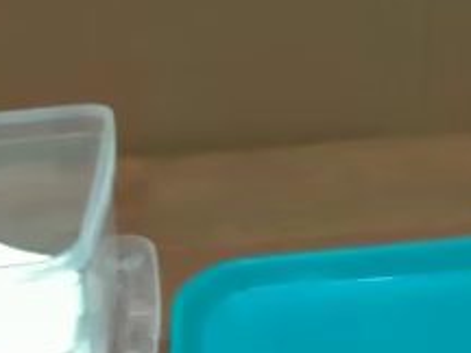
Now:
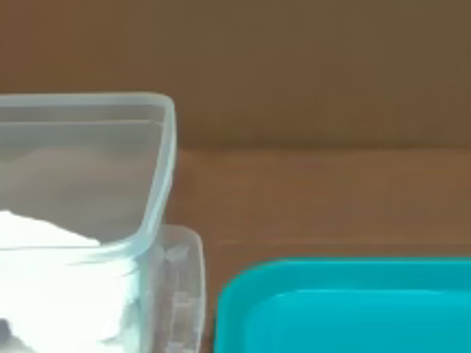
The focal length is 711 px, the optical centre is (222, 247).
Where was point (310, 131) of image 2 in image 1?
[260, 129]
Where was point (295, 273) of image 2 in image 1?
[249, 272]
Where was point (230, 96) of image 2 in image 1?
[176, 101]
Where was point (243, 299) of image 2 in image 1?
[198, 302]
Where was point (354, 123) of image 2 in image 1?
[302, 117]
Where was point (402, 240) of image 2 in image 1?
[354, 230]
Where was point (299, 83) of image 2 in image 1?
[244, 83]
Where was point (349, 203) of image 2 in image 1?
[302, 198]
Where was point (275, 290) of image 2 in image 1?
[231, 291]
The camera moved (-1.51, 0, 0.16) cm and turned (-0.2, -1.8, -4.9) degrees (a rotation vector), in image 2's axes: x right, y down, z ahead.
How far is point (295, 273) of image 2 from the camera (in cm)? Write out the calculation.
In image 1: (249, 272)
Lens distortion: small
With the camera's turn undone = (249, 272) rotated by (0.2, 1.8, 4.9) degrees = (269, 273)
Parallax in x = 269 - 295 = -26 px
Pixels from centre = 269 - 222 = 47 px
Depth = (focal length * move right - pixels from centre * move ahead) / parallax = (711 * (-1.51) - 47 * 0.16) / (-26) = (-1073.61 - 7.52) / (-26) = -1081.13 / (-26) = 41.6 cm
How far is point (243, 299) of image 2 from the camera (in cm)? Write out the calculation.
In image 1: (198, 302)
Lens distortion: small
With the camera's turn undone = (198, 302) rotated by (0.2, 1.8, 4.9) degrees = (216, 298)
Parallax in x = 216 - 243 = -27 px
Pixels from centre = 216 - 222 = -6 px
Depth = (focal length * move right - pixels from centre * move ahead) / parallax = (711 * (-1.51) - (-6) * 0.16) / (-27) = (-1073.61 - (-0.96)) / (-27) = -1072.65 / (-27) = 39.7 cm
